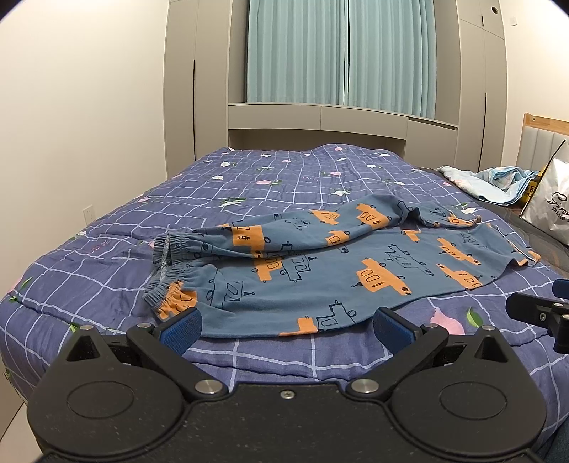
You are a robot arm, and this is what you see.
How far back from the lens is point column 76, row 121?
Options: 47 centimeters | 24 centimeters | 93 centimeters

93 centimeters

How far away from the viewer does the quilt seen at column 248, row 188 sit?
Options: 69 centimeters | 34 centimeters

69 centimeters

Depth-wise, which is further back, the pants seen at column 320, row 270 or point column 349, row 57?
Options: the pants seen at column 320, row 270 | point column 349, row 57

point column 349, row 57

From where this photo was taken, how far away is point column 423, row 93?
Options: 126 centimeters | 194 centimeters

194 centimeters

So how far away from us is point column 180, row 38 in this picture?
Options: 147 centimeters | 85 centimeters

147 centimeters

